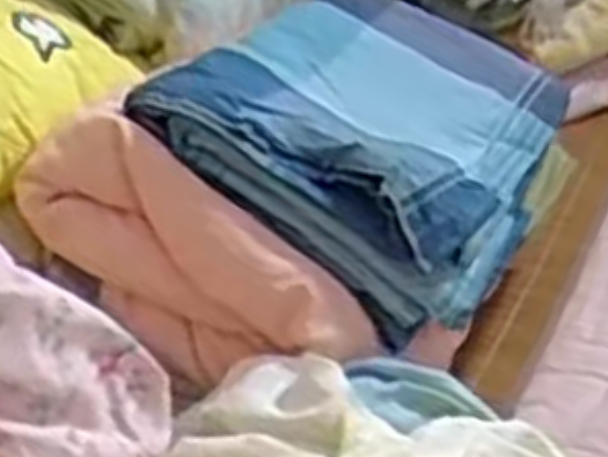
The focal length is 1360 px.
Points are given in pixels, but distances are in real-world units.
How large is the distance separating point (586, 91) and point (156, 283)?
765 mm

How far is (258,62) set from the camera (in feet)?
3.698

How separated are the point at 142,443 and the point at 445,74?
0.575 metres

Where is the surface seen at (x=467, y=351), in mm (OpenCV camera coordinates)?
(139, 104, 1153)

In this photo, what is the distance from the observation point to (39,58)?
1.086 m

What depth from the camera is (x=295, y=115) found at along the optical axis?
3.368 feet

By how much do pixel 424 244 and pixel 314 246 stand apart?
0.080m

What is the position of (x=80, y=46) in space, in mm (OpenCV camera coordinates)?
(-184, -152, 1151)

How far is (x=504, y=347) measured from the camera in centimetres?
116.8

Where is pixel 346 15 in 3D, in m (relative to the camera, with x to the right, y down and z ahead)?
(0.039, -0.192, 1.224)

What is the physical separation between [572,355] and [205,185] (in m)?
0.388

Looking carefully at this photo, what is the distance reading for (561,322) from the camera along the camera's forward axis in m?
1.227

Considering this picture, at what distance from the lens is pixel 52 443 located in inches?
26.41

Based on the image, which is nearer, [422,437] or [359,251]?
[422,437]

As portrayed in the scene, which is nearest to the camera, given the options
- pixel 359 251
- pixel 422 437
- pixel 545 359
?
pixel 422 437

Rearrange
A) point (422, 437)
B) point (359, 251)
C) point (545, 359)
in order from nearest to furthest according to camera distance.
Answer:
point (422, 437), point (359, 251), point (545, 359)

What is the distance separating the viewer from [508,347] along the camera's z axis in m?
1.170

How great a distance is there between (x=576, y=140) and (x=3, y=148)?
0.734 m

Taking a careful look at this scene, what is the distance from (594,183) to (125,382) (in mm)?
770

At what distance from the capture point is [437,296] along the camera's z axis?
3.279 feet

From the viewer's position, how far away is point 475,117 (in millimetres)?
1207
